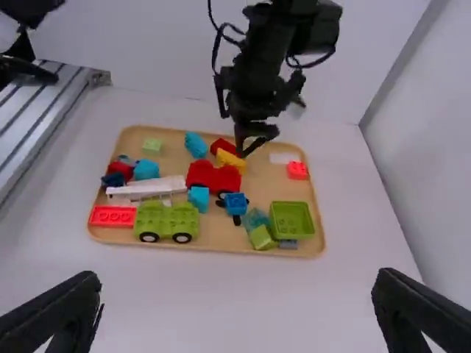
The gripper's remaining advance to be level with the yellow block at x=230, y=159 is 43 centimeters.
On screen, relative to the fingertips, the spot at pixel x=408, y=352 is lower.
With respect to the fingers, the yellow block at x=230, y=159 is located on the left.
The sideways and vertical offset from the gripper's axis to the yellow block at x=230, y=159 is 1 centimeter left and 13 centimeters down.
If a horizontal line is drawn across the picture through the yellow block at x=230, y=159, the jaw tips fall below it.
